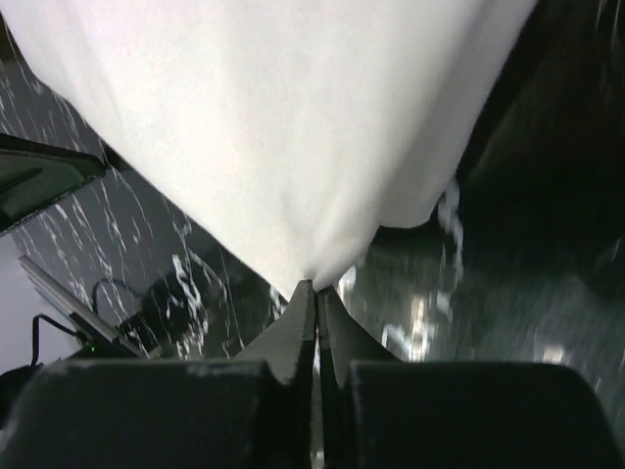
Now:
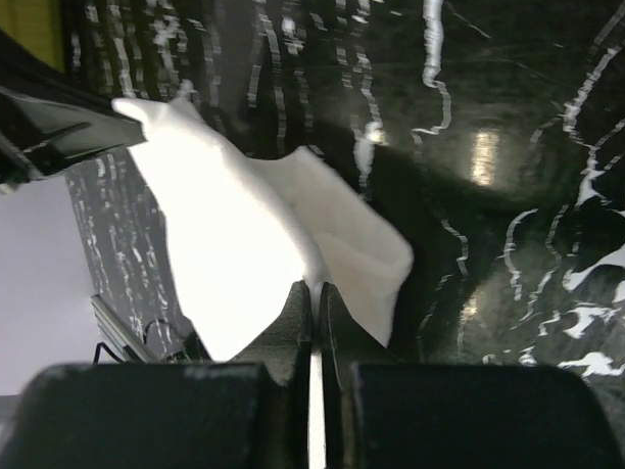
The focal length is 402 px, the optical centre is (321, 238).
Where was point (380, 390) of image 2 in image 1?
on the gripper
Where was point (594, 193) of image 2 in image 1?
out of view
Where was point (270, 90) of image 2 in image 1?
out of view
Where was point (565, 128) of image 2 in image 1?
out of view
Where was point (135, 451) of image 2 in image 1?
on the gripper
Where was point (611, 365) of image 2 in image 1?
out of view
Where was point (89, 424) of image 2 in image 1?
on the gripper
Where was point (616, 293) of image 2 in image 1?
out of view
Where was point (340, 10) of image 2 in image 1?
out of view
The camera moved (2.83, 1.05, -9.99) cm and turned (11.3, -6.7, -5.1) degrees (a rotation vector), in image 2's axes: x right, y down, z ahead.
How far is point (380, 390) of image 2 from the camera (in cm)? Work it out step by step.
In image 1: it moves with the camera, so can't triangulate
Depth by eye ~ 3.3 cm
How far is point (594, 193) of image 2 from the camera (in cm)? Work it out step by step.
In image 1: out of view, so can't triangulate
Depth by eye ~ 13.8 cm
